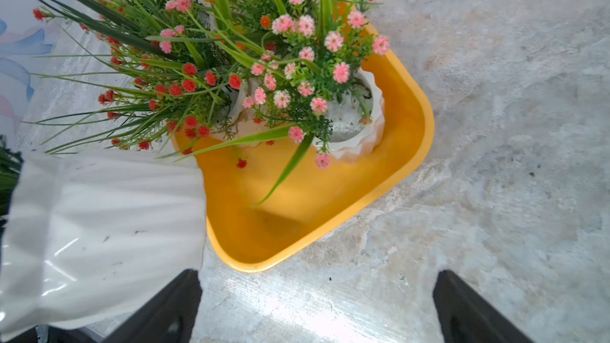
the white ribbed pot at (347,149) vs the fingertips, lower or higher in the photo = higher
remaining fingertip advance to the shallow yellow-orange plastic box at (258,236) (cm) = 17.0
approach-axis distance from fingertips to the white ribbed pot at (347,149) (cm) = 14.9
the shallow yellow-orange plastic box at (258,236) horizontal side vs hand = left
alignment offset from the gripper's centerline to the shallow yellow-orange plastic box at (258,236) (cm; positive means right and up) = (-8.1, -15.3)
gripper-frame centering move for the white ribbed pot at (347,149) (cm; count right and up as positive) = (2.3, -2.5)
